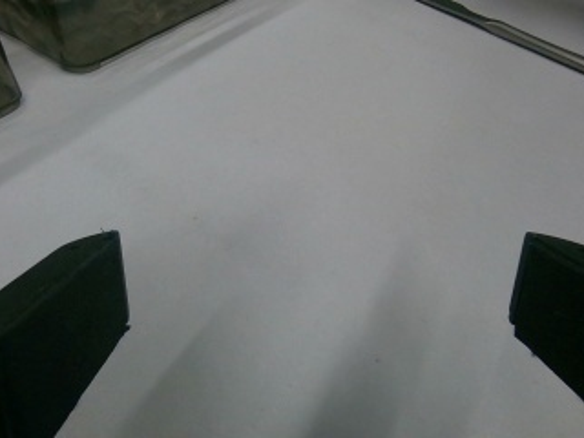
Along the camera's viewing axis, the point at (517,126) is 22.6 cm out.
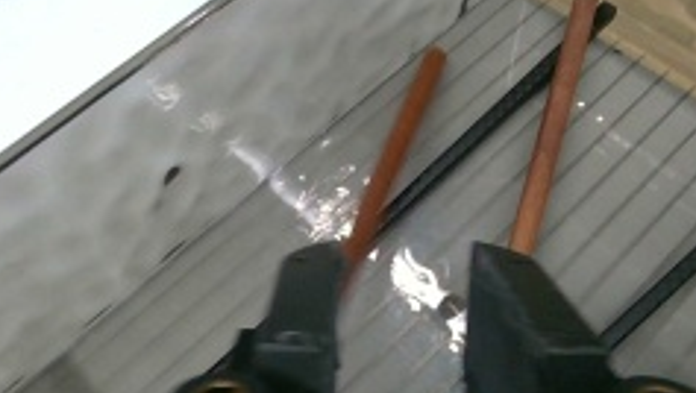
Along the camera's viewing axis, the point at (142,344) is 19.0 cm out.
